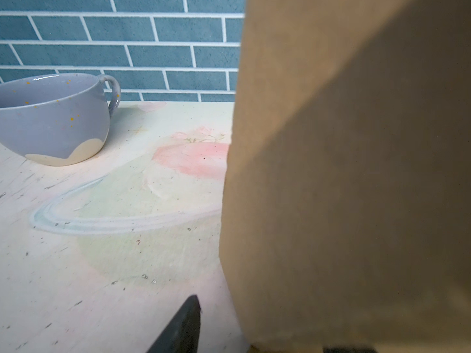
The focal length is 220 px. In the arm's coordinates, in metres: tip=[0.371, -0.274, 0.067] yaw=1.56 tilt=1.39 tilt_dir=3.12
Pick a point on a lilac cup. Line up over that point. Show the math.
Lilac cup: pixel (42, 122)
Going straight down, the gripper lands at: (253, 341)
Offset right in the image ≈ -0.222 m
Offset up in the image ≈ 0.165 m
Image right, in the arm's axes = (cos(yaw), sin(yaw)) = (cos(1.56), sin(1.56)) = (0.011, 1.000)
Image up, in the arm's axes = (-sin(yaw), cos(yaw)) = (-1.000, 0.011)
Move = offset right × image right + offset up × image up = -0.222 × (0.011, 1.000) + 0.165 × (-1.000, 0.011) = (-0.167, -0.220) m
New position = tip + move = (0.371, -0.274) + (-0.167, -0.220) = (0.204, -0.494) m
Length of the move = √((-0.167)² + (-0.220)²) = 0.276 m
Lined up to begin with (within 0.02 m)? 0.276 ≥ 0.02, so no
